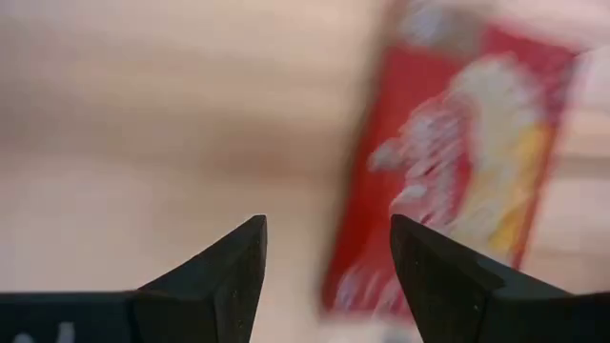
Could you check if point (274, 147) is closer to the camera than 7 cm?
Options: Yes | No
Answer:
No
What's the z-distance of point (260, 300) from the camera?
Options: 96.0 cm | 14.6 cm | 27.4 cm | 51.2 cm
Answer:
14.6 cm
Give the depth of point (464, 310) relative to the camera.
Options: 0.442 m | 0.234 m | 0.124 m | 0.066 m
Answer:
0.066 m
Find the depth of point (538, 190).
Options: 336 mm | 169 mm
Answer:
169 mm
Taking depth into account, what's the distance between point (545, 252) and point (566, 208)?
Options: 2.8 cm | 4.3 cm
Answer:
2.8 cm
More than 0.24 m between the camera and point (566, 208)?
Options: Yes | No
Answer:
No
